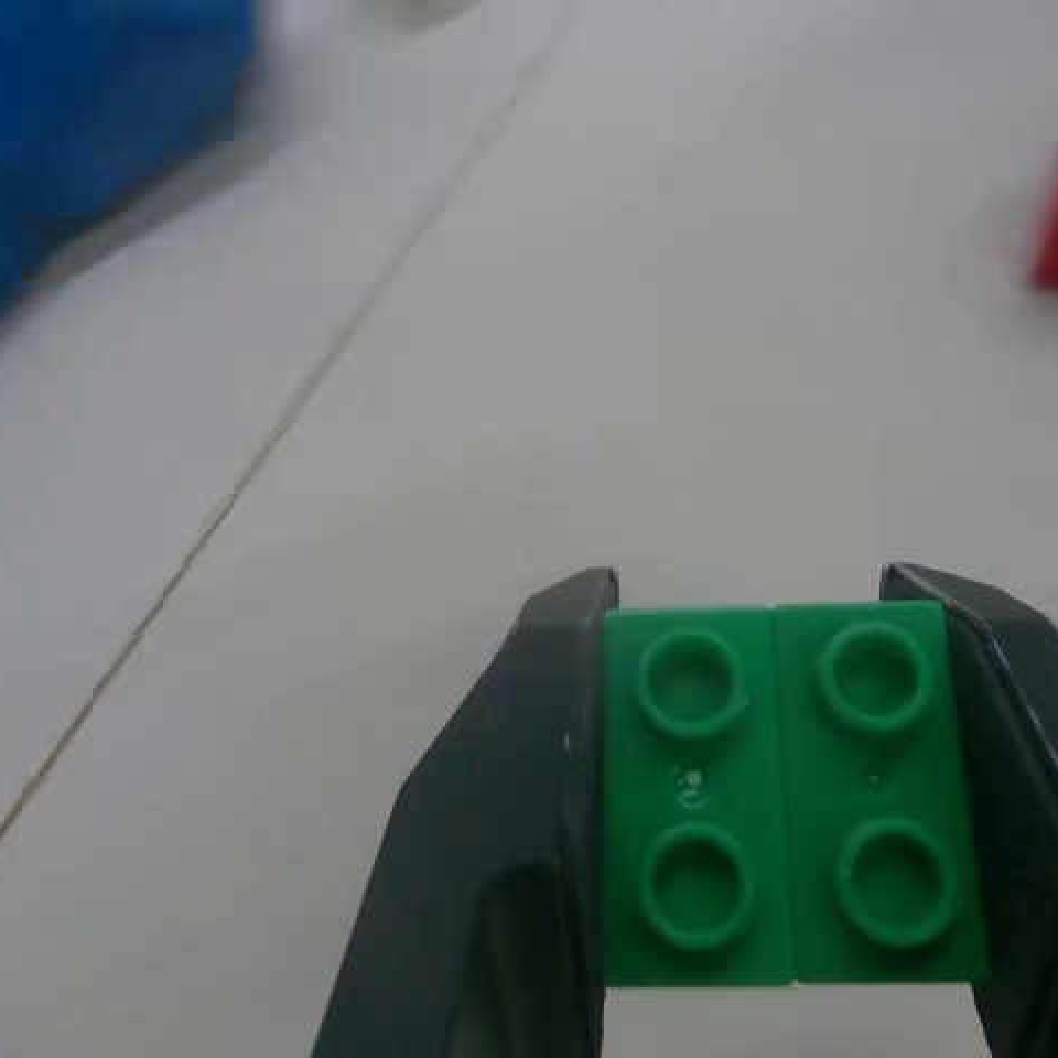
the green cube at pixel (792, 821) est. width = 1.5 centimeters
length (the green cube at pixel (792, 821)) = 3.1 centimeters
